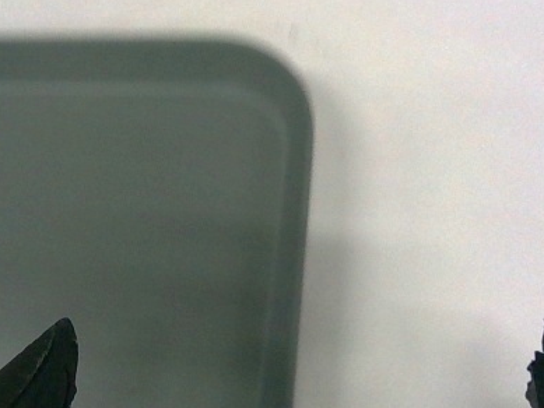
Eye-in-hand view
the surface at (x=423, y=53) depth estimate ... 18.8 cm
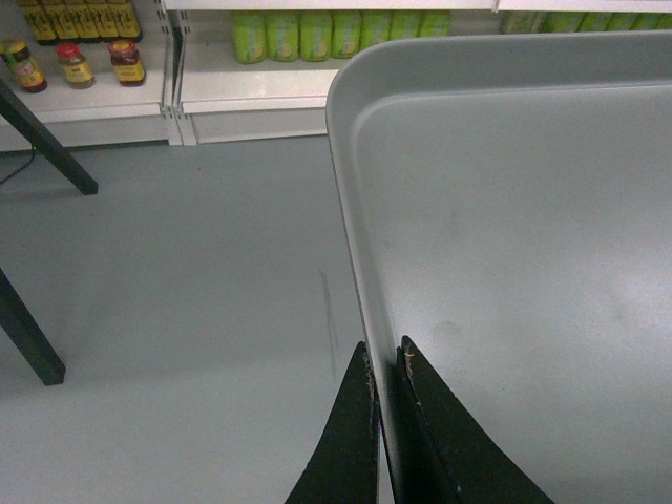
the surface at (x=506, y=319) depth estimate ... 10.8 cm
